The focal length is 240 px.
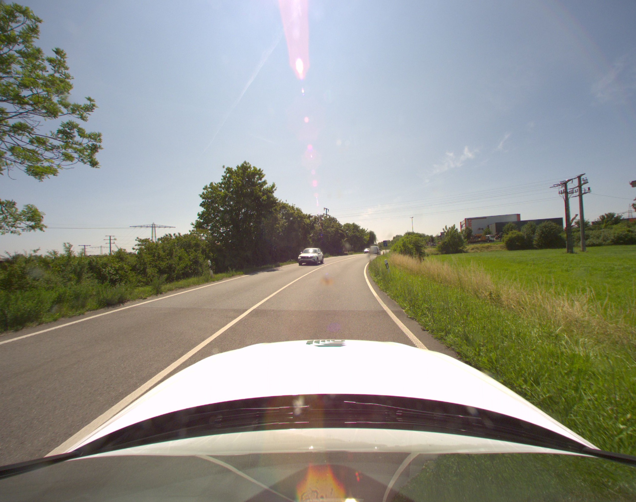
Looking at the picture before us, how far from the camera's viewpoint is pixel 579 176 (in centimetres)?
5297

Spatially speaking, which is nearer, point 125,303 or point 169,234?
point 125,303

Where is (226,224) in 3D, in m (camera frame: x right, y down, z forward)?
(-7.42, -1.90, 18.37)

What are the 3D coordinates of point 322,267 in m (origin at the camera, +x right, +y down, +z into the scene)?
(0.03, 1.49, 20.24)

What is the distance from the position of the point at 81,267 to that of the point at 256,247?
14.7 meters

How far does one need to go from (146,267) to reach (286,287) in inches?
252

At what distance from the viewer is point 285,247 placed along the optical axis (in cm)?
3051

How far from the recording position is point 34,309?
5012 millimetres

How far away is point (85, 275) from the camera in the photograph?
8206 millimetres

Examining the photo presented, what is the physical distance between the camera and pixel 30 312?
4938mm

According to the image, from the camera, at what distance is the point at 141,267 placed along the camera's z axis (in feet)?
33.6

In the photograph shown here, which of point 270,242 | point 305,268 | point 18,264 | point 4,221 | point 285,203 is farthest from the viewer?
point 285,203

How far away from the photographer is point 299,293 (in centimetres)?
849

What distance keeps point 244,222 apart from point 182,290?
11224mm

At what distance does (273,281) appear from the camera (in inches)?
458

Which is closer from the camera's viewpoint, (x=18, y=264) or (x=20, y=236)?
(x=18, y=264)

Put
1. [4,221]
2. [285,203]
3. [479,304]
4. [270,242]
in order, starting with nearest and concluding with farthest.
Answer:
[479,304], [4,221], [270,242], [285,203]

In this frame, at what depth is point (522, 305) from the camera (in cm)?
532

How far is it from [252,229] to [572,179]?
57.6 metres

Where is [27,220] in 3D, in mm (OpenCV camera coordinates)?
(-9991, -972, 8055)

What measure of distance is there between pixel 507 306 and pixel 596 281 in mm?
15996

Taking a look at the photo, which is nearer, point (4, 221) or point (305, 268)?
point (4, 221)

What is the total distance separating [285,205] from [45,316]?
87.3ft
